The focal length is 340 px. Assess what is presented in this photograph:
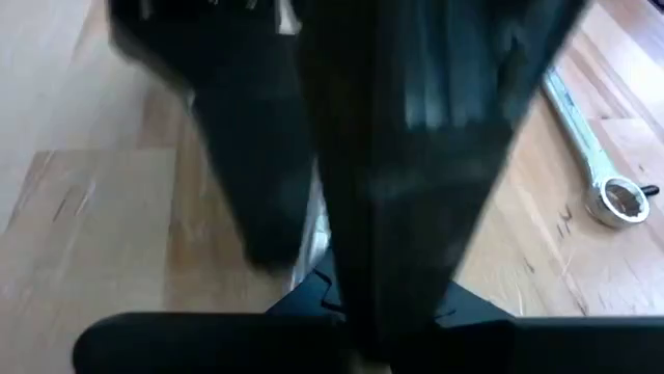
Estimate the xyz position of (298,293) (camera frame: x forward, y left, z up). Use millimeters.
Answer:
(65, 7, -20)

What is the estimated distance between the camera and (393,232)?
56mm

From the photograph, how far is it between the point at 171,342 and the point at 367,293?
0.115 ft

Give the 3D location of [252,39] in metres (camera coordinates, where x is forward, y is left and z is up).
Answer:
(0.100, 0.025, 0.045)

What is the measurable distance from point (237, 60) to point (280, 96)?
0.052 ft

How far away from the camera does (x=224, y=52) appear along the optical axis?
0.10 meters

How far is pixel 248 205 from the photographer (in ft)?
0.33

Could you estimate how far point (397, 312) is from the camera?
0.06 m

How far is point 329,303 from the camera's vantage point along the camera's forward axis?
61mm

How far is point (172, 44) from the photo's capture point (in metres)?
0.09

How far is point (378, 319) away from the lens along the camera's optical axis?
62 millimetres

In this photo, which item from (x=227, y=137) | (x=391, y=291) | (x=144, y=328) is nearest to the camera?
(x=144, y=328)

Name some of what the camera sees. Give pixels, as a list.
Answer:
- silver wrench (311, 234)

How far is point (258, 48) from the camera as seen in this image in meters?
0.10

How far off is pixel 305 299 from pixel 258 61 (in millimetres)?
72

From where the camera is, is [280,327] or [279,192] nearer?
[280,327]

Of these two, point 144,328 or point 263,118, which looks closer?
point 144,328
